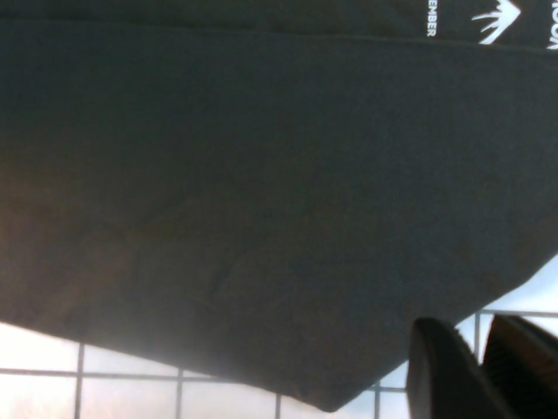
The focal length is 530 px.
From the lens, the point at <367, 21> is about 27 cm away.
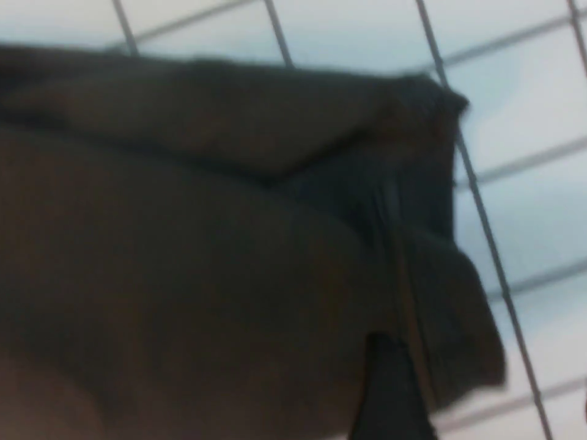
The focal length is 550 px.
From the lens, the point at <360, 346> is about 19 cm away.
